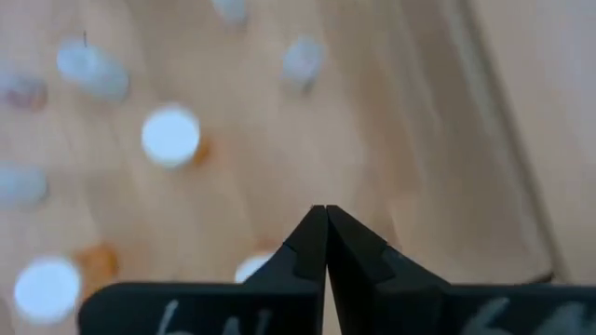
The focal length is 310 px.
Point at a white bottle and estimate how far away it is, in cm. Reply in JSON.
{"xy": [88, 68], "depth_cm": 23.8}
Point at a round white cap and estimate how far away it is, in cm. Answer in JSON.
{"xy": [245, 266], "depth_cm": 24.4}
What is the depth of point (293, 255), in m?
0.068
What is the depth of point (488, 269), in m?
0.338
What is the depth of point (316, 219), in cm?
9.1
